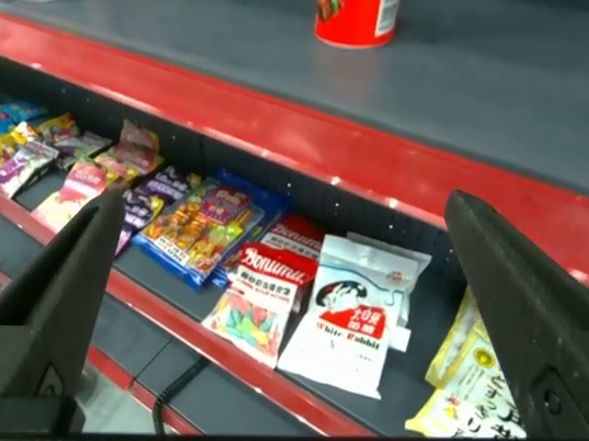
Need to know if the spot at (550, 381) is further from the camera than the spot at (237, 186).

No

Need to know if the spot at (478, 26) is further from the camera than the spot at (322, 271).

No

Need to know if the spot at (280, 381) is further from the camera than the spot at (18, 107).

No

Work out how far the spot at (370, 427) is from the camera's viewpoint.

551 mm

